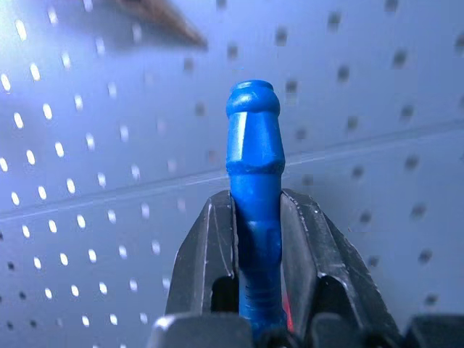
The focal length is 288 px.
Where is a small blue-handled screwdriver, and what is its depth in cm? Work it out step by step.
Position in the image: (253, 188)
Edges: (255, 80), (255, 330)
Apparent size = 330 − 80 = 250 px
Real size ≈ 8.1 cm
Distance from the camera = focal length × real size / apparent size = 288 × 8.1 / 250 = 9.3 cm
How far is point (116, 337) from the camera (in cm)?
17.6
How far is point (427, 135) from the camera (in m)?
0.128
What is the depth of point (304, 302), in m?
0.067
